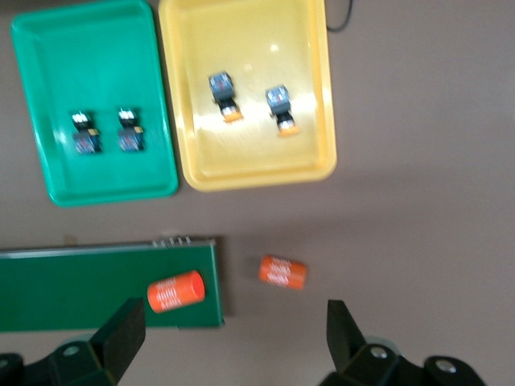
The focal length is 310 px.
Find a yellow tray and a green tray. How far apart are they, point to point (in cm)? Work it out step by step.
Yellow tray: at (269, 43), depth: about 52.1 cm
Green tray: at (88, 58), depth: about 55.2 cm
Offset in the image plane: about 32.2 cm
Depth offset = 55.2 - 52.1 = 3.1 cm
Distance = sqrt(offset in the image plane^2 + depth offset^2) = sqrt(32.2^2 + 3.1^2) = 32.3 cm
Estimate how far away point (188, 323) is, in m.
0.548
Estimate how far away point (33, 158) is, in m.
0.593
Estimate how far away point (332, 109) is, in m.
0.510
